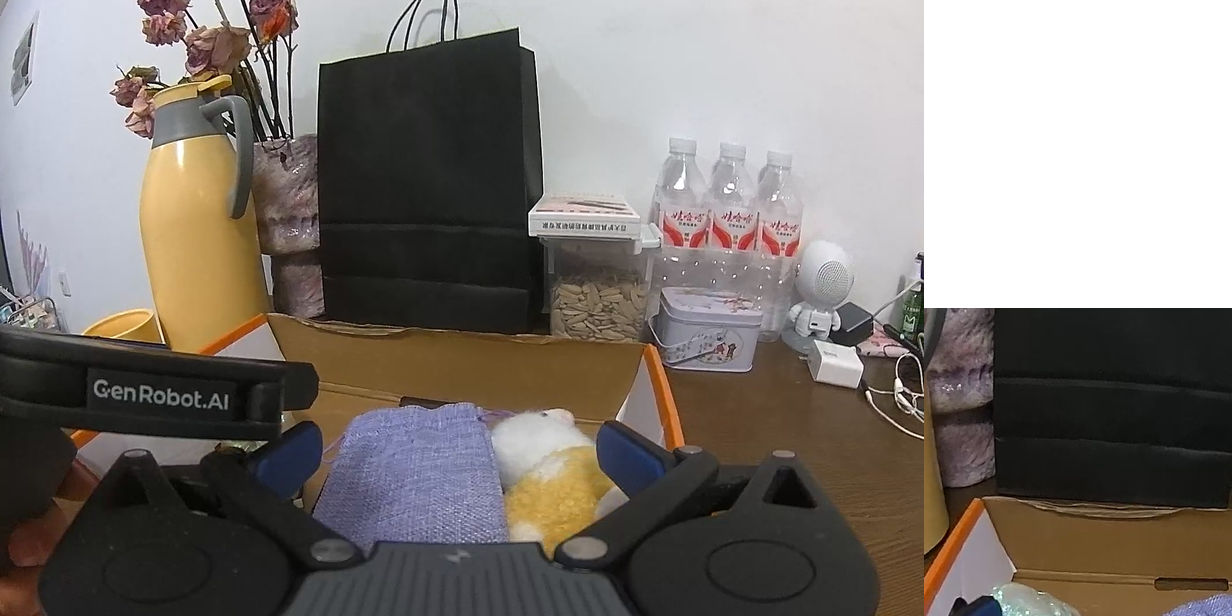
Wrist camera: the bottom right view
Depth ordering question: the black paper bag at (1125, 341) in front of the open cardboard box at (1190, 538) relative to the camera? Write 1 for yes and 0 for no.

0

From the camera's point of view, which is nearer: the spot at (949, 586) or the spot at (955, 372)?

The spot at (949, 586).

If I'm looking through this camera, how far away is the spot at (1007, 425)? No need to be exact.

45 centimeters.

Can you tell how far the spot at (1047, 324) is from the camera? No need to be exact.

41 centimeters.

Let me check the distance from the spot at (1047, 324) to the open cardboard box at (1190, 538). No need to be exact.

25 centimeters.

